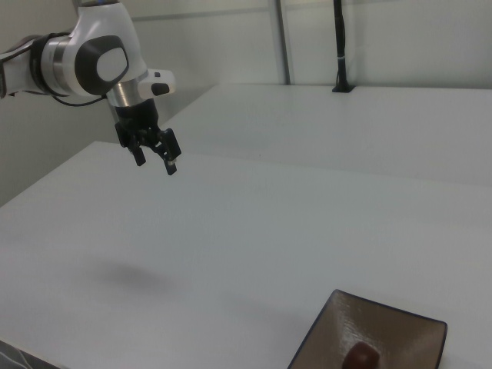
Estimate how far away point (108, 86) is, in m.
0.773
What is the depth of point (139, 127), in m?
0.900
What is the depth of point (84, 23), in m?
0.761
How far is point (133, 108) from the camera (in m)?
0.884
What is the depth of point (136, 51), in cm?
83.4
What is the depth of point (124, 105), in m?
0.865
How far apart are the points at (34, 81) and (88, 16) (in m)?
0.140
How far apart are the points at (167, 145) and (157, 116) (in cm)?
6.4
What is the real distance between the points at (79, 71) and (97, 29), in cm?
8.3
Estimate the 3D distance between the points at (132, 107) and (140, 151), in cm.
14.0
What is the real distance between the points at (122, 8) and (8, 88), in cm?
22.9
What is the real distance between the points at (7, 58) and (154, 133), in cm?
28.4
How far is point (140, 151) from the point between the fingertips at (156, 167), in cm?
5.2
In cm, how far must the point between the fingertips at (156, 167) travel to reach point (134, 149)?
6.0
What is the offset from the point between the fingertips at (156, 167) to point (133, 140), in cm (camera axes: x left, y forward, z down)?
3.9, -4.4, -5.5
